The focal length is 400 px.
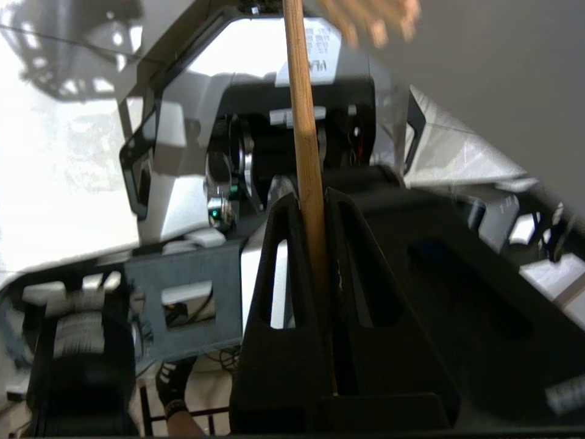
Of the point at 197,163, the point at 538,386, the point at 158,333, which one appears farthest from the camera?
the point at 197,163

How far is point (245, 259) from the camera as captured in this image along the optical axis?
38.9 centimetres

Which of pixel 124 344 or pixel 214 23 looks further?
pixel 214 23

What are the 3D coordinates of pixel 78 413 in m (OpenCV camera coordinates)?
(-0.161, 0.146, 0.287)

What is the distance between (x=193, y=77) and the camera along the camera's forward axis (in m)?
0.563

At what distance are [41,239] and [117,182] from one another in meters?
0.248

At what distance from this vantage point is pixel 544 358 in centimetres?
30.3

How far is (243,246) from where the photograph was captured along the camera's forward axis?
1.268 feet

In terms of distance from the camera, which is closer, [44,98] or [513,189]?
[513,189]

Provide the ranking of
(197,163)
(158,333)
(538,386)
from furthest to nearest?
(197,163) > (158,333) > (538,386)

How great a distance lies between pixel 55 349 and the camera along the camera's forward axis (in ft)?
1.021

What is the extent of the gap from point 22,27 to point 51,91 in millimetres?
113

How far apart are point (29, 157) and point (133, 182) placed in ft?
1.017

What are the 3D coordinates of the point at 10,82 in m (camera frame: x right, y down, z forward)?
(-0.525, -0.255, 0.713)

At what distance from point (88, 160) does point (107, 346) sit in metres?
0.638

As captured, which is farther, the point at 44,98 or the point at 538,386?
the point at 44,98

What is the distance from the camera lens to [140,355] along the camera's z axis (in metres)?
0.418

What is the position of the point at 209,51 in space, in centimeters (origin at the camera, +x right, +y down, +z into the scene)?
(-11.5, -23.1, 54.4)

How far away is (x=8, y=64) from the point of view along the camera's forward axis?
2.301 feet

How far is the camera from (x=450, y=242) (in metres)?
0.412

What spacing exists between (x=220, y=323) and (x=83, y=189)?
24.46 inches

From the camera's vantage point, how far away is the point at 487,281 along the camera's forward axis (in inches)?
14.37

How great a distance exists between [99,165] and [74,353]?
644 millimetres
